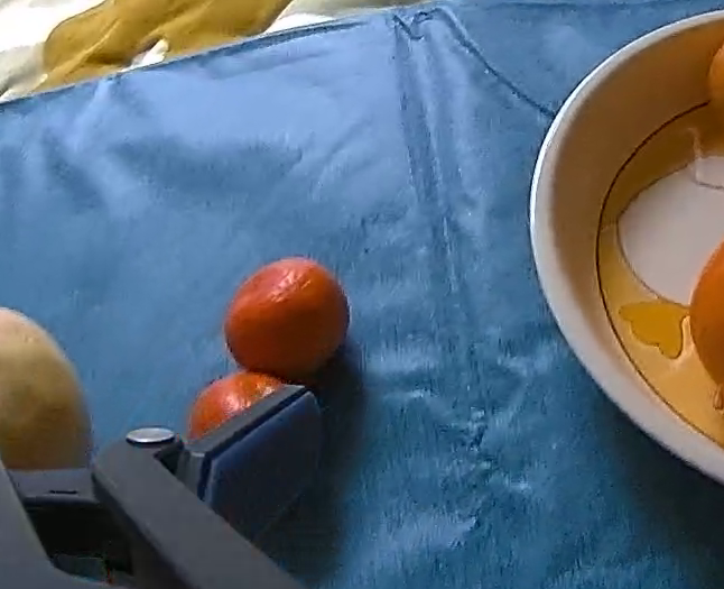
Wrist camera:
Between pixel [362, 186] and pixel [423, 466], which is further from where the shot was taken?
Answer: Pixel [362, 186]
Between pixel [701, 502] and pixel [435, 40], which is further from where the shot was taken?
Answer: Pixel [435, 40]
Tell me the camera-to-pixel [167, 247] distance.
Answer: 31 centimeters
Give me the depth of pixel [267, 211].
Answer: 31 centimeters
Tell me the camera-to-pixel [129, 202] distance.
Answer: 33 centimeters
